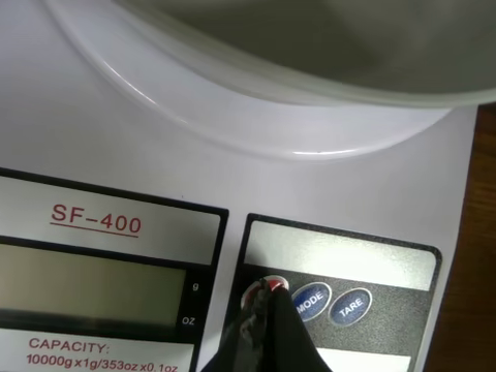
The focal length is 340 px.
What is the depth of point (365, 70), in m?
0.09
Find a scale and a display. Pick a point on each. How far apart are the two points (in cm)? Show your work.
Scale: at (127, 212), depth: about 9.2 cm
Display: at (44, 282), depth: about 9.0 cm
Difference across the image: about 2.9 cm
Depth difference = 9.2 - 9.0 = 0.2 cm
Total distance = sqrt(difference across the image^2 + depth difference^2) = sqrt(2.9^2 + 0.2^2) = 2.9 cm
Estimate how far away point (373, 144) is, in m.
0.10
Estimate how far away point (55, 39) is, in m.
0.08
